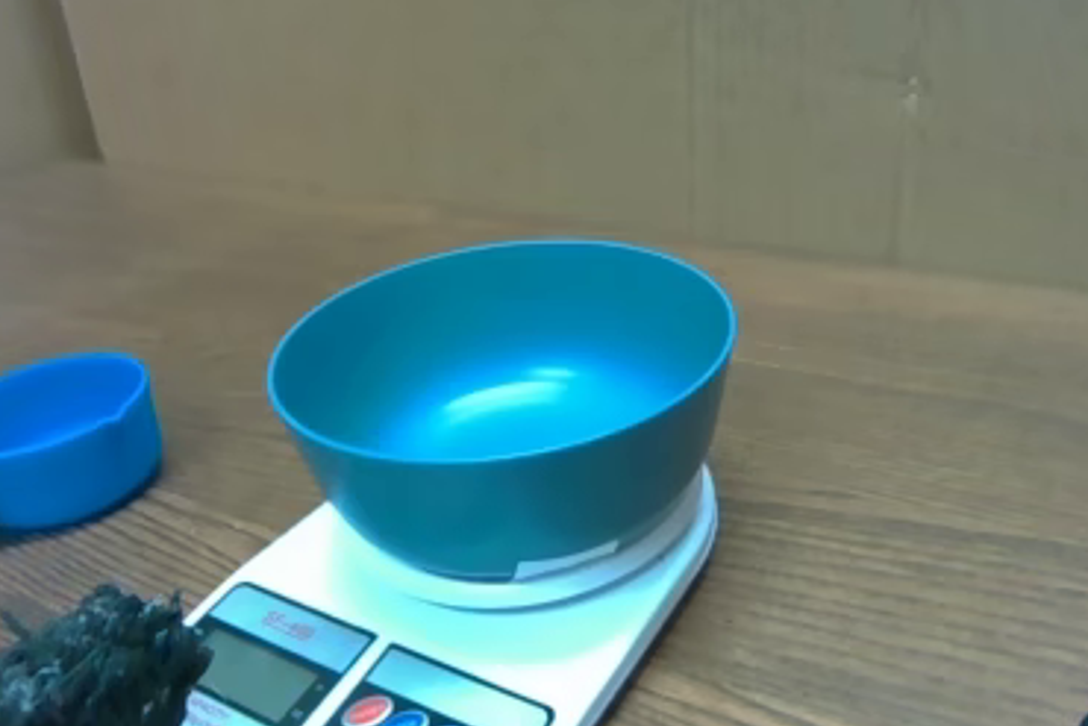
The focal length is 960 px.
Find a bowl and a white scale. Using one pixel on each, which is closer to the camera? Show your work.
Bowl: at (495, 383), depth ~ 42.1 cm
White scale: at (404, 695), depth ~ 30.2 cm
Compare the depths: 30.2 < 42.1
Answer: white scale
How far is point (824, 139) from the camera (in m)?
0.628
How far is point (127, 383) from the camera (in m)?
0.457
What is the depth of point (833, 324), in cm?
56.4
